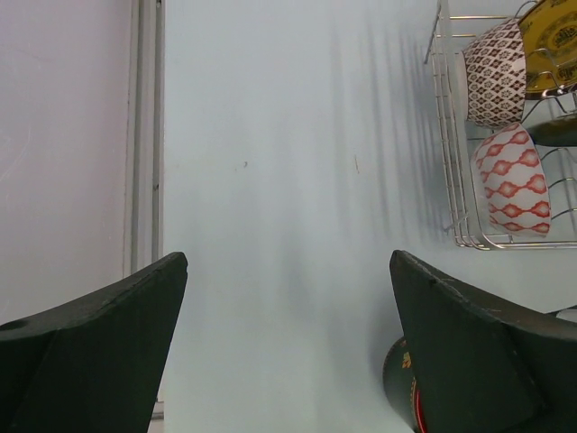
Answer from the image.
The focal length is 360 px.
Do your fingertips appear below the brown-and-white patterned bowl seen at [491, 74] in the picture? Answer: yes
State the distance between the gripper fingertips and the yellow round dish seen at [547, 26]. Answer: 425 mm
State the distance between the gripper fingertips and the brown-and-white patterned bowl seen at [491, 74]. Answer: 316 mm
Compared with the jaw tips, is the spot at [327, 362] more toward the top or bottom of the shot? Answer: bottom
